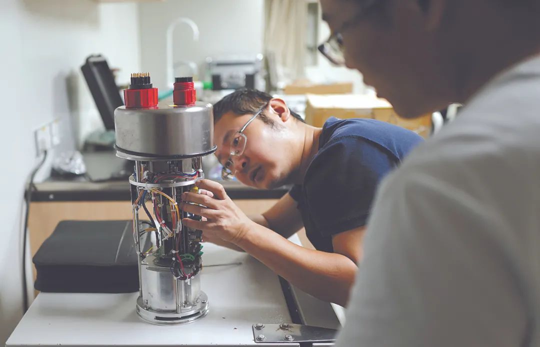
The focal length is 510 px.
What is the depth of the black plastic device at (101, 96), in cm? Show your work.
Edge pixels: (85, 59), (114, 129)
Physical span ~ 31.7 cm
Span in the image = sqrt((114 - 85)**2 + (129 - 59)**2) = 76 px
Depth = focal length * physical span / span in the image = 510 * 31.7 / 76 = 212.7 cm
